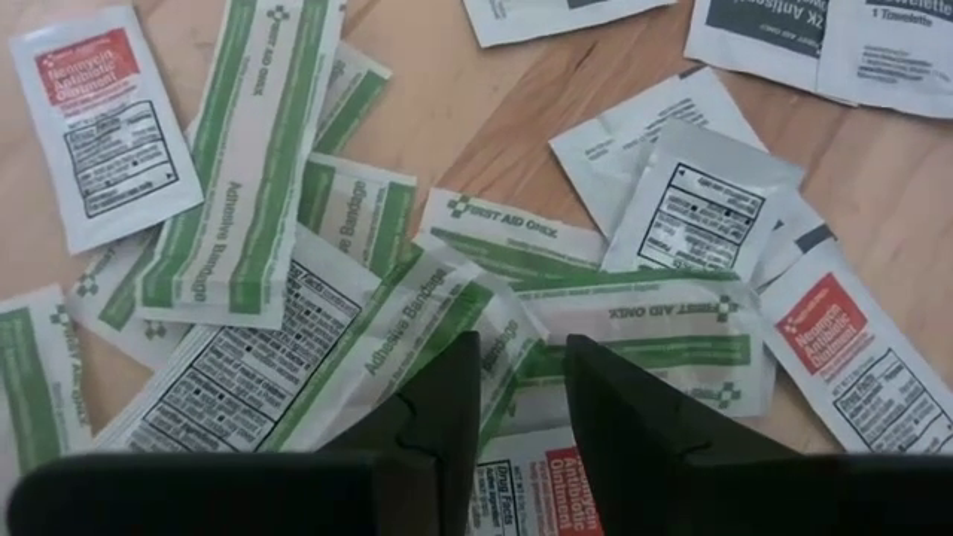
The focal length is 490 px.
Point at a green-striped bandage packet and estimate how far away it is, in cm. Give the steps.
Location: (355, 209)
Endpoints: (301, 202), (405, 229)
Size in pixels = sqrt((405 - 301)**2 + (229 - 202)**2) = 107 px
True size ~ 2.6 cm
Depth = focal length * true size / size in pixels = 490 * 2.6 / 107 = 11.9 cm
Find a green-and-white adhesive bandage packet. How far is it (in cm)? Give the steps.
Location: (521, 244)
Endpoints: (423, 217), (597, 269)
Size in pixels = sqrt((597 - 423)**2 + (269 - 217)**2) = 182 px
True size ~ 4.4 cm
Depth = focal length * true size / size in pixels = 490 * 4.4 / 182 = 11.8 cm
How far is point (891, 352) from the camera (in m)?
0.117
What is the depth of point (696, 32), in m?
0.133
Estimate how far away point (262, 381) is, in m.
0.107
